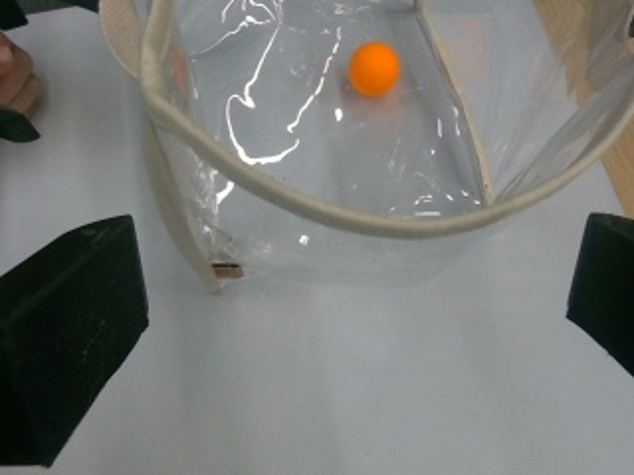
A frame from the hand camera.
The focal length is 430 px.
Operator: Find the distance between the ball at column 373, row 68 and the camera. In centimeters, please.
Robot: Approx. 33.2 centimeters
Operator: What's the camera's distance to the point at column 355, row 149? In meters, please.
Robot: Approx. 0.351 meters
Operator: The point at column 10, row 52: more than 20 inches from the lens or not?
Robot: No
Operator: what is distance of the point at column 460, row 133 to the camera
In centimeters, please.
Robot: Approx. 35.5 centimeters
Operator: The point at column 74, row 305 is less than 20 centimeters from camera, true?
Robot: Yes
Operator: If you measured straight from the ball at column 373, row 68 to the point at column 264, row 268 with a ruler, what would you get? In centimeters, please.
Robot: Approx. 17.5 centimeters
